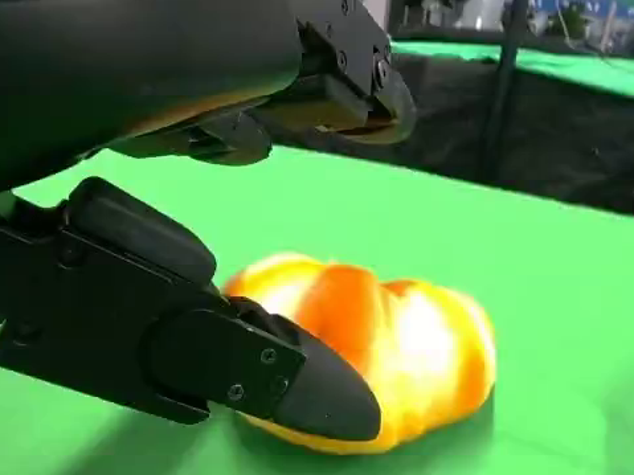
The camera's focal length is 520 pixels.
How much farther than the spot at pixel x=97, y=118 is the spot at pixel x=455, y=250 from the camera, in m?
Something like 0.283 meters.

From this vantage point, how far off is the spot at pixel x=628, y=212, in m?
Close to 0.834 meters.

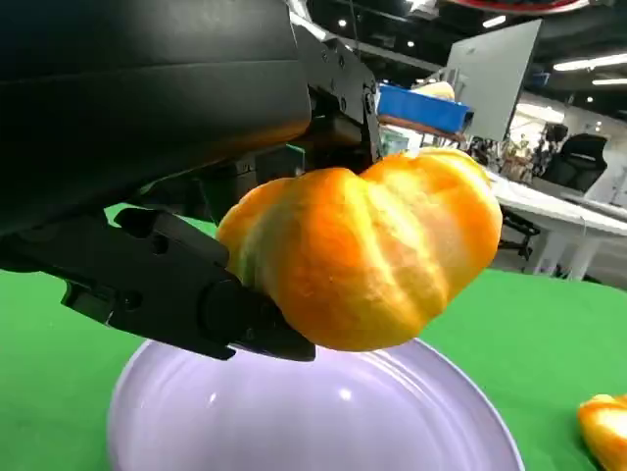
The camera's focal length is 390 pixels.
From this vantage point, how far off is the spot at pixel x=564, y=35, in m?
Close to 5.019 meters.

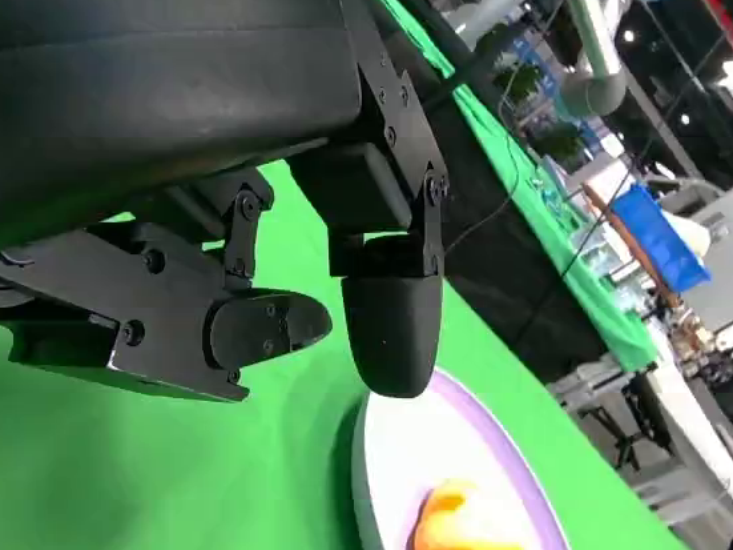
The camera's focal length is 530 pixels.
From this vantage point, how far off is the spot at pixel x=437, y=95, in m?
Close to 0.879 meters.

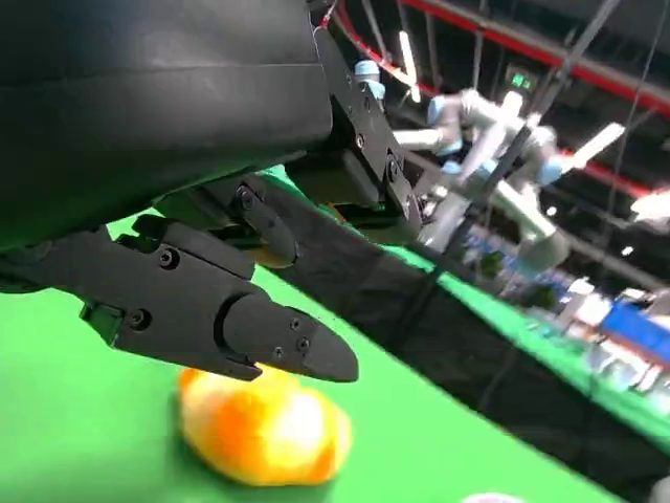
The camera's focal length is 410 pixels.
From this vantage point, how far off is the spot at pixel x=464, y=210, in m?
Close to 1.691 meters.

